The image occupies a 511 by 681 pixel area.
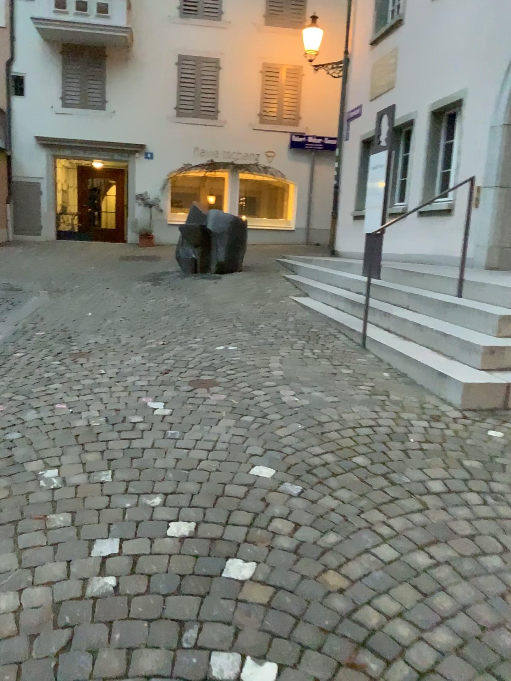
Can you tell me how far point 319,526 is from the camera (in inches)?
88.2

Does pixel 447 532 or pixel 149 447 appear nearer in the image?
pixel 447 532

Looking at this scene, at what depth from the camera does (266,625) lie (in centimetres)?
172

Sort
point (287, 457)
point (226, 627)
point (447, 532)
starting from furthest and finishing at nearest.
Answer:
point (287, 457) → point (447, 532) → point (226, 627)

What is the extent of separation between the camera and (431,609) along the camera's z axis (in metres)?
1.80

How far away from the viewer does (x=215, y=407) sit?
3.46m

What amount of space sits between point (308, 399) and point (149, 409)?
1.02 metres

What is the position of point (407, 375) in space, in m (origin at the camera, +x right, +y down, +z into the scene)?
(1.13, 0.31, 4.17)

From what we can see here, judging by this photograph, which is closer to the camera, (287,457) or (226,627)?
(226,627)

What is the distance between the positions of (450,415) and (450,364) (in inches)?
23.5

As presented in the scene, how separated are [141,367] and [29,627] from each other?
2603 mm

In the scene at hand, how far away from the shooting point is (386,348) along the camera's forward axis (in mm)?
4664

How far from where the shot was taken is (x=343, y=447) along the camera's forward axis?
2965 millimetres

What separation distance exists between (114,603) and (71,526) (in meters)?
0.47

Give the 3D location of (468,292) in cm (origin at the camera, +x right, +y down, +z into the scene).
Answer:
(178, -34, 471)

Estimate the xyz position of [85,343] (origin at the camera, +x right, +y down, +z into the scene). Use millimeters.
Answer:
(-1437, 86, 4793)

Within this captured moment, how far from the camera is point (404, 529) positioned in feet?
7.33

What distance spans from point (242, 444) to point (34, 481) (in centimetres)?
102

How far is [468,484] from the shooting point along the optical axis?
259cm

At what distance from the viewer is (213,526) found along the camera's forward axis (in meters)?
2.22

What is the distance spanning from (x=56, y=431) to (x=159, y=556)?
49.5 inches

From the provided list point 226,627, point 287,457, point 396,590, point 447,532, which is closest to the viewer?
point 226,627
